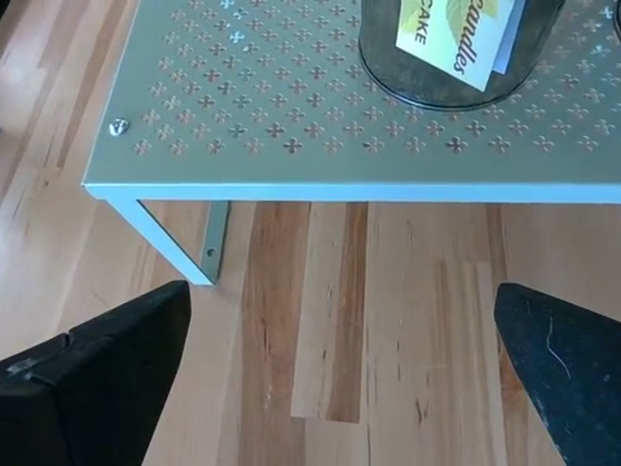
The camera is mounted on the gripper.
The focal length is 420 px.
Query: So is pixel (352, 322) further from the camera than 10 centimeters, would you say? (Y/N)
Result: Y
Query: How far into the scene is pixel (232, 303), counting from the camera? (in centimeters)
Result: 30.4 centimeters
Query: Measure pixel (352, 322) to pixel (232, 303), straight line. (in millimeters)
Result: 88 millimeters
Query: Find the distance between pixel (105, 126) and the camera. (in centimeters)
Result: 18.6 centimeters
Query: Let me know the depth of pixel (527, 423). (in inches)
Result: 10.1 inches
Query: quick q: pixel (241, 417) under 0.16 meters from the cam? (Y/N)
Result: N
